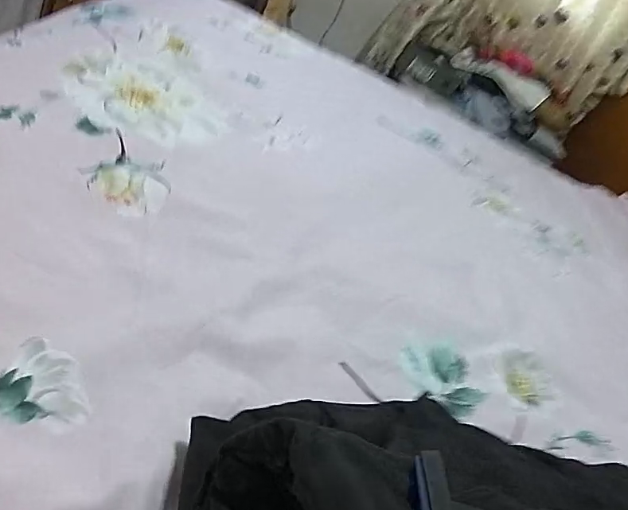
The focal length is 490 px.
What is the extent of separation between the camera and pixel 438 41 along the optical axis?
1740mm

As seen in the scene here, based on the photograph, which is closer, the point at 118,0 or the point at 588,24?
the point at 118,0

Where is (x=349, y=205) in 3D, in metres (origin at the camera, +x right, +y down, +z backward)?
(0.040, -0.057, -0.564)

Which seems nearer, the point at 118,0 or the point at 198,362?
the point at 198,362

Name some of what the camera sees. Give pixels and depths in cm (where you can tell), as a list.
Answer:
- garment [546,509]
- bedsheet [228,239]: 42.5 cm

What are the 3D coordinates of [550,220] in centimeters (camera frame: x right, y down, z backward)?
(46.7, -8.2, -89.9)

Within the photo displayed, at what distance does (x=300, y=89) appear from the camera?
793mm

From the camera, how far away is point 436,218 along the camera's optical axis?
650mm

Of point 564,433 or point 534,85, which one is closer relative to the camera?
point 564,433

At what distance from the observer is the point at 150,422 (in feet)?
0.892

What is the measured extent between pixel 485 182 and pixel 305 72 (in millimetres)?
400

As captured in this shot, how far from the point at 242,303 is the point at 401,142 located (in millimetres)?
530

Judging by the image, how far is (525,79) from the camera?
1592mm

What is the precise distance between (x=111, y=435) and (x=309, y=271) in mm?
238

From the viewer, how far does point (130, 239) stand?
1.212ft

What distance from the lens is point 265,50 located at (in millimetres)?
896

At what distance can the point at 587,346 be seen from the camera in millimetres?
586

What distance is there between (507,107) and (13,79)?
1573 mm
